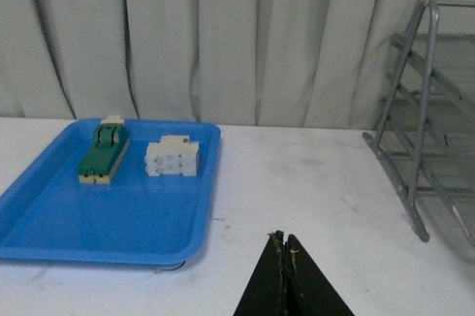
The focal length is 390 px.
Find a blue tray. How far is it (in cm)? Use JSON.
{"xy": [43, 209], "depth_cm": 50.8}
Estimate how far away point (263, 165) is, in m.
0.617
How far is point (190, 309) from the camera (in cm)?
38.4
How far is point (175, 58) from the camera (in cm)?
63.6
